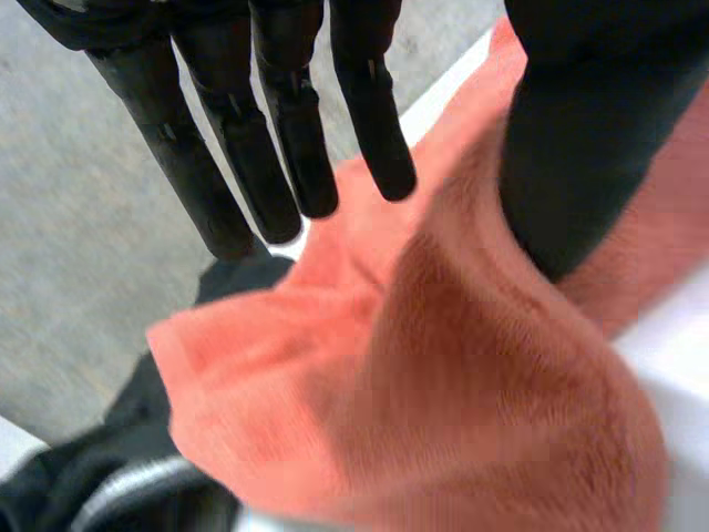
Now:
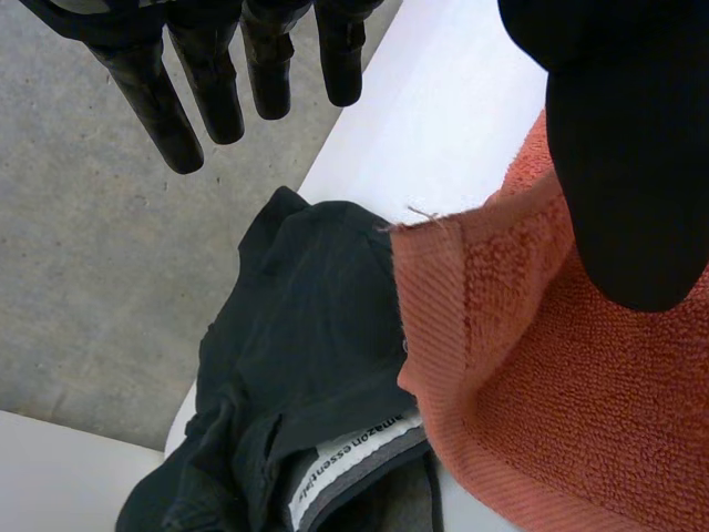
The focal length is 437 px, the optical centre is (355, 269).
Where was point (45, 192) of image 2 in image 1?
[44, 185]
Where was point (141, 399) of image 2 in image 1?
[67, 397]
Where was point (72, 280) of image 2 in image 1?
[41, 268]
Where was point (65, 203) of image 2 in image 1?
[59, 199]
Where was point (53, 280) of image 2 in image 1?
[23, 264]
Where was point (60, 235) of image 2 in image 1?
[44, 225]
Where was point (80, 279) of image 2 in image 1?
[48, 269]
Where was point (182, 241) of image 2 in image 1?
[154, 259]
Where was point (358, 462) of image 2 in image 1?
[149, 475]
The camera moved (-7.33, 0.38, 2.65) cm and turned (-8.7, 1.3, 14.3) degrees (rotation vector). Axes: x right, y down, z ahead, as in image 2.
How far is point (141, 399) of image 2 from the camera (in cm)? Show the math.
Match in image 1: (67, 397)
Lens distortion: small
Corrected for the turn = (67, 397) rotated by (8.7, -1.3, -14.3) degrees = (97, 395)
Shift in x = 97 - 141 = -44 px
Pixels from centre = 97 - 355 = -258 px
Depth = (focal length × move right - pixels from centre × move ahead) / shift = (437 × (-7.33) - (-258) × 2.65) / (-44) = (-3203.21 - (-683.7)) / (-44) = -2519.51 / (-44) = 57.3 cm
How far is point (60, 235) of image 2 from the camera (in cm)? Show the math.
Match in image 1: (44, 225)
Lens distortion: small
Corrected for the turn = (44, 225) rotated by (8.7, -1.3, -14.3) degrees = (15, 239)
Shift in x = 15 - 60 = -45 px
Pixels from centre = 15 - 355 = -340 px
Depth = (focal length × move right - pixels from centre × move ahead) / shift = (437 × (-7.33) - (-340) × 2.65) / (-45) = (-3203.21 - (-901)) / (-45) = -2302.21 / (-45) = 51.2 cm
